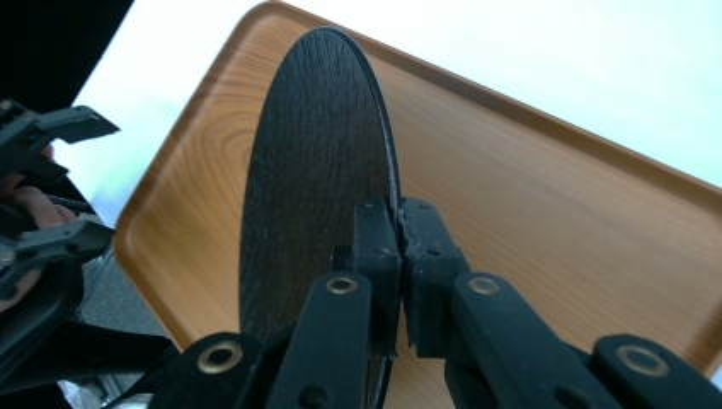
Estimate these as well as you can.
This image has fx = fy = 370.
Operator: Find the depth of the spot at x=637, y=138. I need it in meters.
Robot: Maybe 0.192 meters.
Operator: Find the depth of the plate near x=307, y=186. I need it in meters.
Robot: Maybe 0.187 meters.
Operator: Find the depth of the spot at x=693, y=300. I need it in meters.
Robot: Maybe 0.166 meters.
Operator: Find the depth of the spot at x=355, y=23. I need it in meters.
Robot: Maybe 0.287 meters.
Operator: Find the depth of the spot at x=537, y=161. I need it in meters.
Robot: Maybe 0.207 meters.
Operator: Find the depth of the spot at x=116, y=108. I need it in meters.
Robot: Maybe 0.395 meters.
